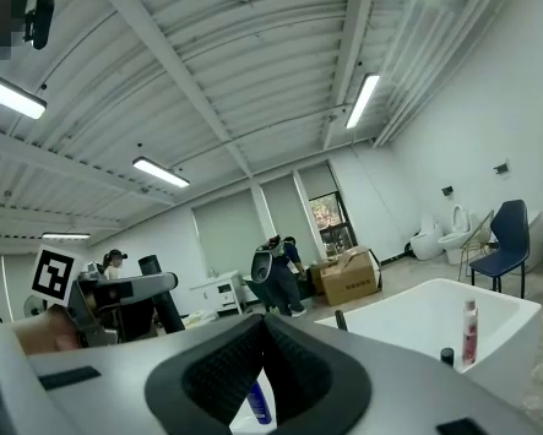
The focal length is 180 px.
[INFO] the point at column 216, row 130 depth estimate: 215.6 cm.
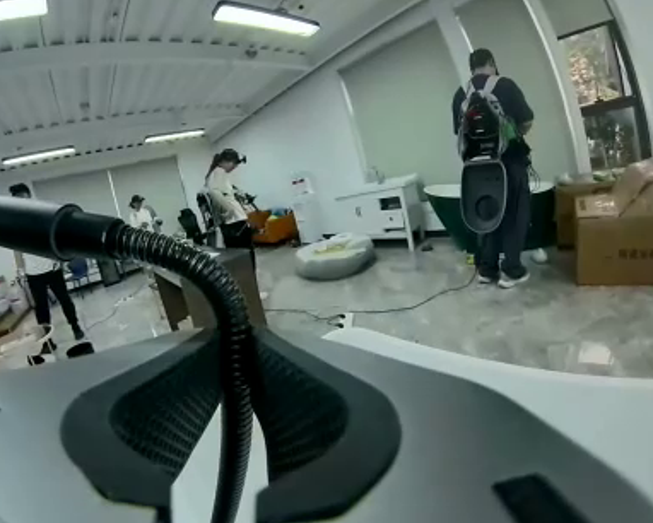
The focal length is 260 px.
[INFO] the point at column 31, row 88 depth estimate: 108.5 cm.
